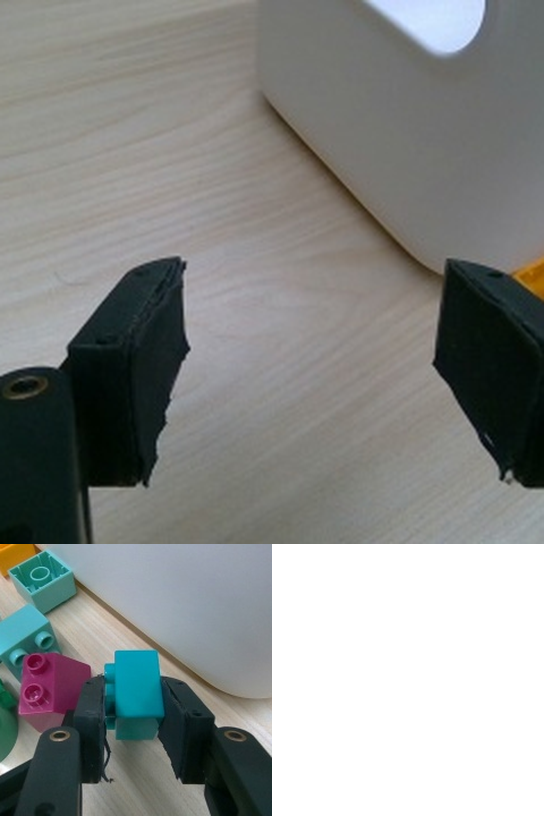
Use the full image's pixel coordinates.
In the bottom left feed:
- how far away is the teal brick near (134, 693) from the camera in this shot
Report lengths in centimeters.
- Maybe 9.3 cm.
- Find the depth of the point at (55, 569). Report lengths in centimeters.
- About 16.7 cm from the camera.
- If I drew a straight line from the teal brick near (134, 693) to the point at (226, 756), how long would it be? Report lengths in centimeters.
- I'd say 4.0 cm.
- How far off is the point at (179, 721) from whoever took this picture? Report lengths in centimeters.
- Approximately 7.8 cm.
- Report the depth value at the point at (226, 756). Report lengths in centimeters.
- Maybe 6.4 cm.
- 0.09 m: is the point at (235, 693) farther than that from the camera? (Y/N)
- Y
